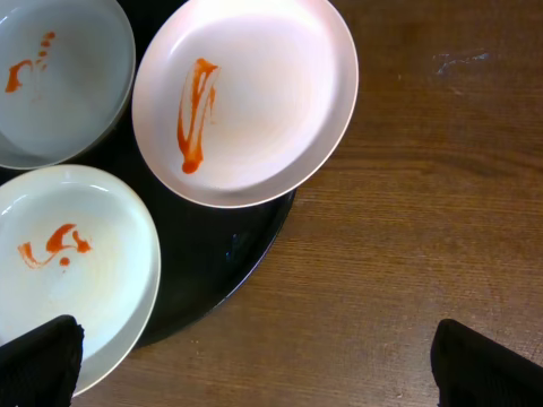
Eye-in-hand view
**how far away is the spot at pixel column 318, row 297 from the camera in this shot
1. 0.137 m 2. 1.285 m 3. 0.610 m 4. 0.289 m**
4. 0.289 m

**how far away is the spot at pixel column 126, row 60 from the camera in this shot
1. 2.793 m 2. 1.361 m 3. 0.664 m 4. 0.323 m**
4. 0.323 m

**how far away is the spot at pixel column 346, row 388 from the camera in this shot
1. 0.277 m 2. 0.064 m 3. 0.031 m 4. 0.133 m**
1. 0.277 m

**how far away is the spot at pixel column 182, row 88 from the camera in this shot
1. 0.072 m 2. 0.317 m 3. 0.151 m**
2. 0.317 m

